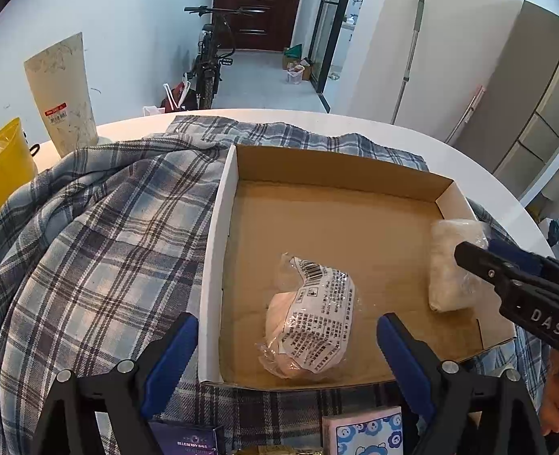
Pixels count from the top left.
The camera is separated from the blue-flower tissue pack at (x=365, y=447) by 0.094 metres.
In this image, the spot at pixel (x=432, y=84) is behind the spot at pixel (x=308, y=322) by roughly 1.021 metres.
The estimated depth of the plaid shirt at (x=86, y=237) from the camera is 0.166 metres.
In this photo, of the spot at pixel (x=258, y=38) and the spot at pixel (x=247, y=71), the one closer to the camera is the spot at pixel (x=247, y=71).
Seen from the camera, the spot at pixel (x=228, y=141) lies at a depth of 0.262 metres.
